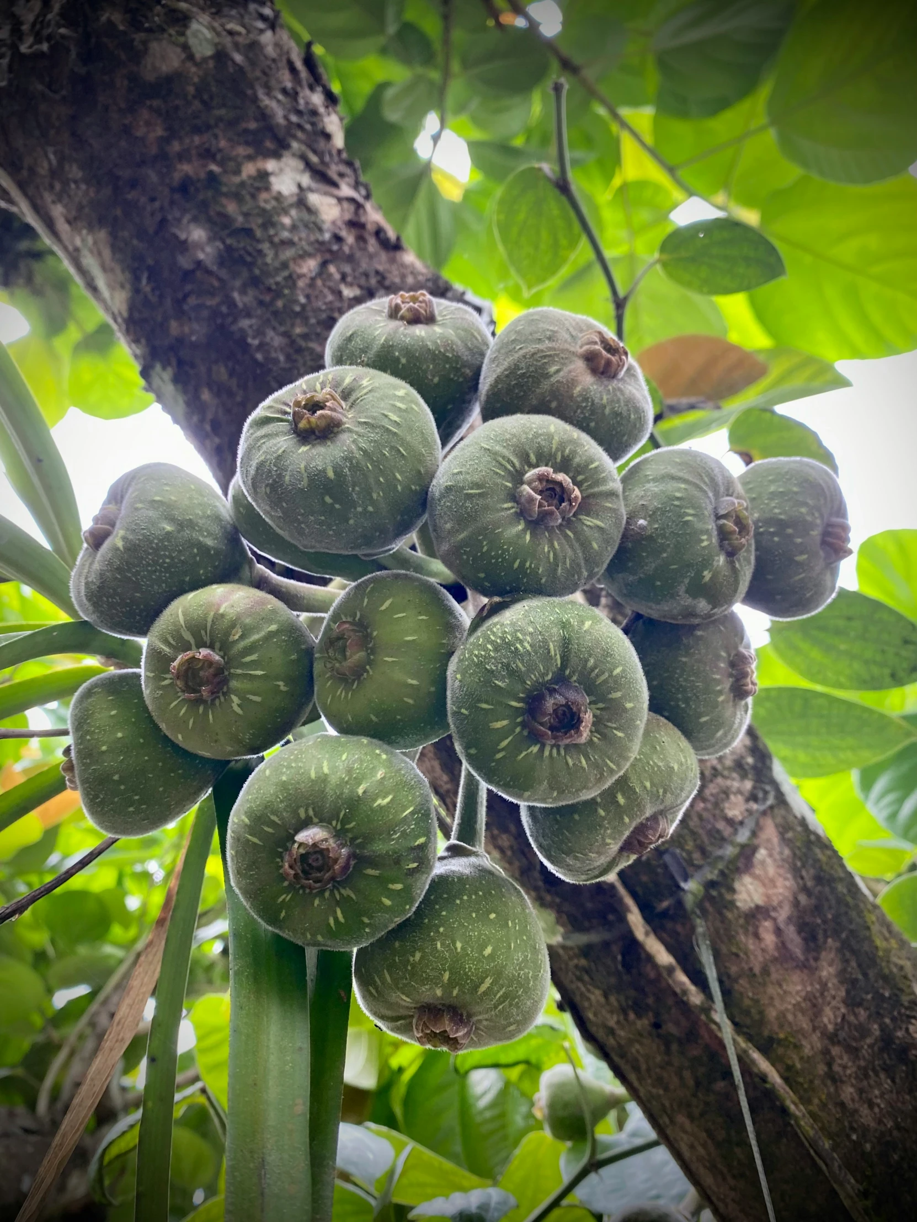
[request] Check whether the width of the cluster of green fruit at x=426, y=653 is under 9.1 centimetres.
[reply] No.
